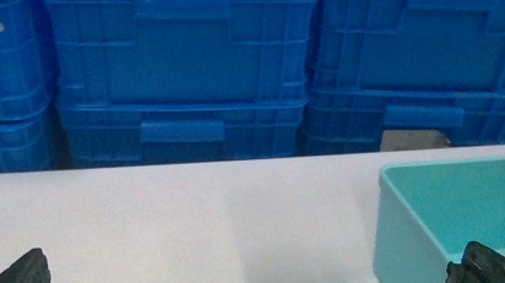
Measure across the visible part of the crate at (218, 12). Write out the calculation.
Actual size ~ 29.0 cm
Opposite edges: (52, 14), (311, 12)
Size in pixels = sqrt((311 - 52)**2 + (14 - 12)**2) = 259 px
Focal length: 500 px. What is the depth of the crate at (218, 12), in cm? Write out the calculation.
Depth = focal length * actual size / size in pixels = 500 * 29.0 / 259 = 56.0 cm
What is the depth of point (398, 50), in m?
0.630
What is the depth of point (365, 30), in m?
0.615
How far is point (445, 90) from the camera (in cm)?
65.8
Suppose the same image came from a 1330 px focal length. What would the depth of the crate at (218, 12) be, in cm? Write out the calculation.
Depth = focal length * actual size / size in pixels = 1330 * 29.0 / 259 = 148.9 cm
